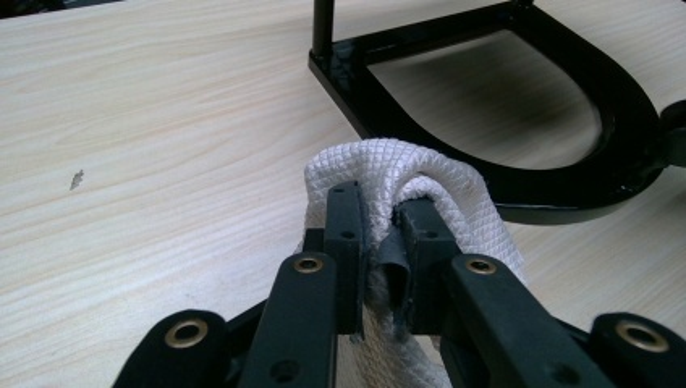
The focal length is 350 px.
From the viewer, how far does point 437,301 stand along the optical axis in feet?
0.26

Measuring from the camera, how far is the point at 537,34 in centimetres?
35.4

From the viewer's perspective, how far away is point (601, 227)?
9.29 inches

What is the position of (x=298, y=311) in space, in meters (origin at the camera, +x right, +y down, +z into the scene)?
(-0.007, 0.020, 0.059)

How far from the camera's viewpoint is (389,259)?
0.09m

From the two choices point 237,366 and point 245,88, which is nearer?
point 237,366

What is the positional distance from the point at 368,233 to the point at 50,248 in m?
0.20

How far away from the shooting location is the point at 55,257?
195 millimetres

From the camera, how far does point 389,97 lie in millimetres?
274

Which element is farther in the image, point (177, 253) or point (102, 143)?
point (102, 143)

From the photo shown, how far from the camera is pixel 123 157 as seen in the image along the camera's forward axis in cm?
23.8

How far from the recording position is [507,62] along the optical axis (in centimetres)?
33.7

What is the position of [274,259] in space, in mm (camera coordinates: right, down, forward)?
(-39, 39, 205)

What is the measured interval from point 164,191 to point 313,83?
149 mm

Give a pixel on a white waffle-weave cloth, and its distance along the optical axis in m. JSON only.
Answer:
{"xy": [421, 172], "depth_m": 0.111}

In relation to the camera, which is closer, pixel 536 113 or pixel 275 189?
pixel 275 189

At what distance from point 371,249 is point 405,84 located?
0.24 m

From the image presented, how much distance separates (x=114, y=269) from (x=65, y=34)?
0.25 m
